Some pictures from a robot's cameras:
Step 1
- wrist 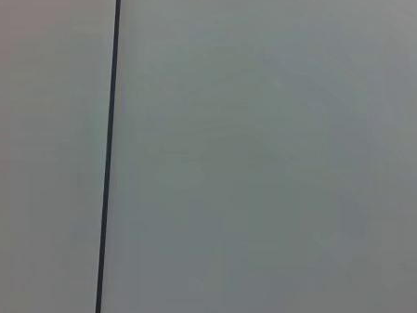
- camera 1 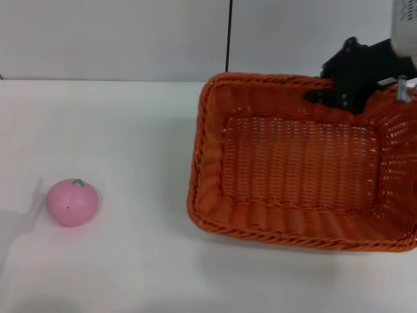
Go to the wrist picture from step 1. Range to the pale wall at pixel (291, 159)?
~19.1 in
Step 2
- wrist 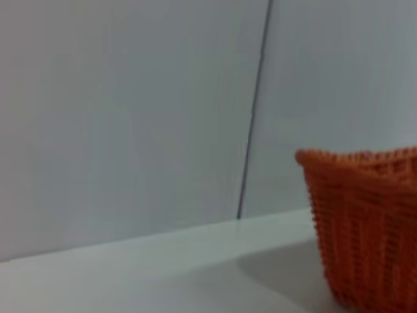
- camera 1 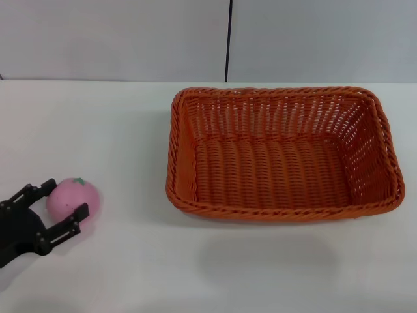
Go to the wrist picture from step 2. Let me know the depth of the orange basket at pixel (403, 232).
~16.6 in
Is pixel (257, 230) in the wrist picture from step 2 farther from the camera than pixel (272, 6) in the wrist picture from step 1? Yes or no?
Yes
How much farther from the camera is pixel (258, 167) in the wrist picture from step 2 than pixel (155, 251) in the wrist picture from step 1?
6.3 in
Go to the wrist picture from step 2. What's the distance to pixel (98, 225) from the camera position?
~20.7 in
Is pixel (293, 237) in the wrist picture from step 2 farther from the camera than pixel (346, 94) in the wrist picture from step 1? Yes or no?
Yes
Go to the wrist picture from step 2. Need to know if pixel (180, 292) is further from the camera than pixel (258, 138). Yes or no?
No
